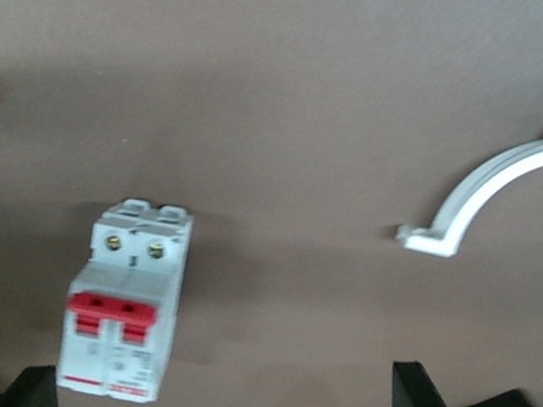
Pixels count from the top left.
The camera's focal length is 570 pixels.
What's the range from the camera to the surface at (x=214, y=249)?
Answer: Maybe 27.6cm.
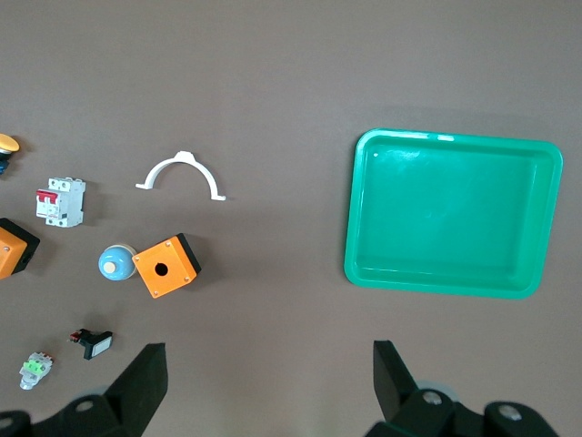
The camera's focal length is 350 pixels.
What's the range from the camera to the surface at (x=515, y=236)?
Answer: Maybe 60.1cm.
